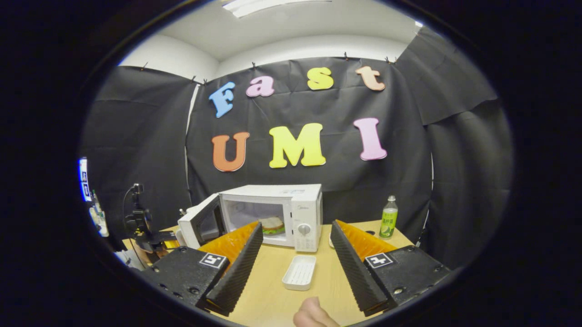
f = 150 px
Prompt: Work out how far pixel column 201, row 134 is from the camera's viewpoint. Reply in plain English.
Response: The camera sees pixel column 201, row 134 at a depth of 928 millimetres.

Prompt: What's farther from the viewpoint: pixel column 363, row 194 or pixel column 293, row 135? Reply in plain English.
Response: Measured from the camera, the farther of pixel column 363, row 194 and pixel column 293, row 135 is pixel column 293, row 135.

Prompt: What's the z-distance of pixel column 178, row 147 from the camera? Reply in plain English.
Response: The distance from the camera to pixel column 178, row 147 is 892 millimetres.

Prompt: Estimate the camera's range to pixel column 367, row 73. Reply in plain English.
Response: The depth of pixel column 367, row 73 is 827 millimetres.

Prompt: Give me the direct distance from pixel column 258, row 126 to pixel column 201, row 134. Reply in plain English.
Response: The distance of pixel column 258, row 126 from pixel column 201, row 134 is about 458 millimetres.

